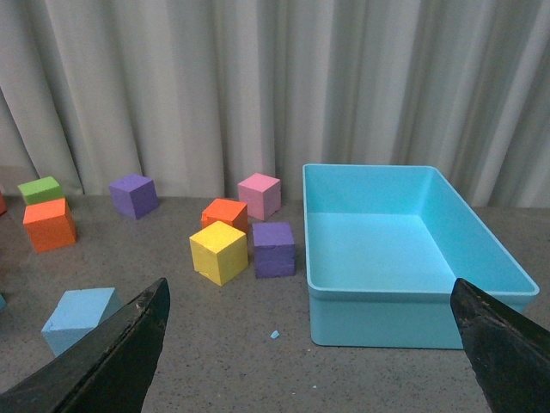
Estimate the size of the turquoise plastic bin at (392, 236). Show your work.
True span ≈ 27.9 cm
Endpoints: (306, 255), (513, 258)
Apparent span = √((513 − 306)² + (258 − 255)²) = 207 px
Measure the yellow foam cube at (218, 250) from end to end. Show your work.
True span ≈ 8.3 cm
Endpoints: (204, 229), (236, 274)
Apparent span = √((236 − 204)² + (274 − 229)²) = 55 px
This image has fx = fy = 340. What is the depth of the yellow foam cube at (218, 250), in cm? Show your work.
Depth = focal length × true span / apparent span = 340 × 8.3 / 55 = 51.3 cm
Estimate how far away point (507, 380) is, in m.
0.078
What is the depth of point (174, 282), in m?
0.503
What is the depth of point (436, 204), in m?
0.590
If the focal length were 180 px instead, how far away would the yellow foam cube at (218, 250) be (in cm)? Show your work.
Depth = focal length × true span / apparent span = 180 × 8.3 / 55 = 27.2 cm
